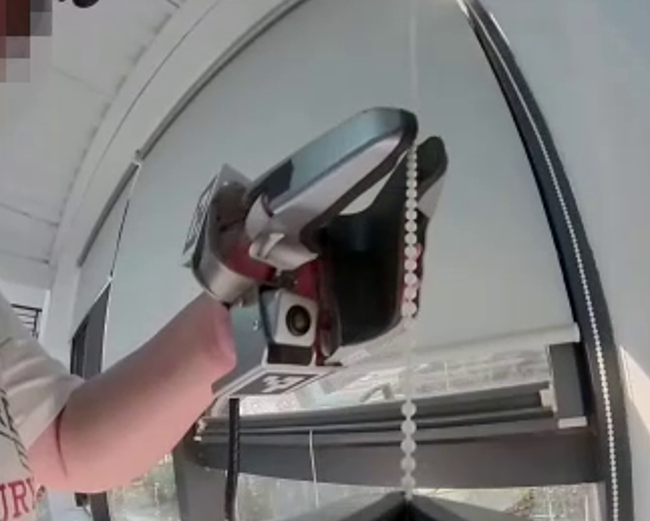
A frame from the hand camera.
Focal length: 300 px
Pixel (365, 266) is at a depth of one hundred seventy-eight millimetres.
The estimated depth of pixel (548, 292) from the camera is two hundred sixty-nine millimetres.
The distance from the camera to pixel (345, 258) is one hundred eighty-six millimetres.
